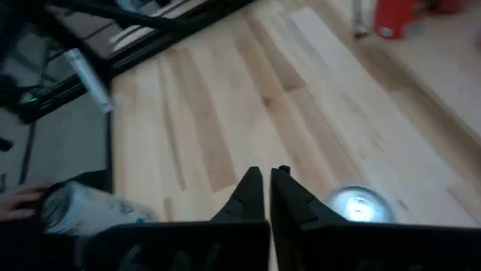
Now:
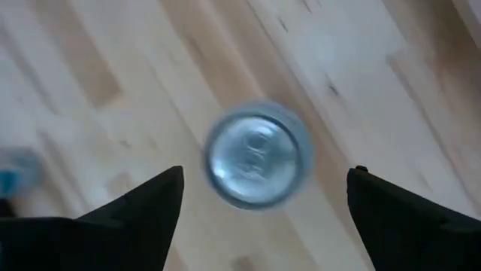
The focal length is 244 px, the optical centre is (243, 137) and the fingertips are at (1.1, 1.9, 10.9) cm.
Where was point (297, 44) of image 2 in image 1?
[373, 169]
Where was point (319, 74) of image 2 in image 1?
[390, 193]
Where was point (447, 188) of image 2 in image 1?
out of view
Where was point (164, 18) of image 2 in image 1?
[279, 139]
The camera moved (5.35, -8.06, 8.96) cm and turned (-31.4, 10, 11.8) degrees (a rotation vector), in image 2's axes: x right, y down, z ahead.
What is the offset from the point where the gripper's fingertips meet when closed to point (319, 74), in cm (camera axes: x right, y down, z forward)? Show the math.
Same point in image 1: (390, 193)
Lens distortion: small
With the camera's turn undone = (390, 193) rotated by (31.4, -10, -11.8) degrees = (337, 30)
Shift in y = 30 - 74 = -44 px
Pixels from centre = 30 - 137 = -107 px
Depth = (focal length · move down - pixels from centre · move ahead) / shift = (244 · (-8.06) - (-107) · 8.96) / (-44) = (-1966.64 - (-958.72)) / (-44) = -1007.92 / (-44) = 22.9 cm
Right of the camera = (x - centre x) · depth / focal length = (319 - 243) · 22.9 / 244 = 7.1 cm
Down from the camera = (y - centre y) · depth / focal length = (74 - 137) · 22.9 / 244 = -5.9 cm
Offset = (right, down, depth) - fingertips = (7.1, -5.9, 22.9) - (1.1, 1.9, 10.9) = (6.0, -7.8, 12.0) cm
Between the fingers? no
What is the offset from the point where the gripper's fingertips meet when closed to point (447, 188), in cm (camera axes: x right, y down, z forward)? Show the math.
Same point in image 1: out of view, so can't triangulate
Depth ≈ 22.0 cm
Right of the camera ≈ 18.6 cm
Down from the camera ≈ 4.7 cm
Offset = (right, down, depth) - fingertips = (18.6, 4.7, 22.0) - (1.1, 1.9, 10.9) = (17.5, 2.8, 11.1) cm
Between the fingers? no
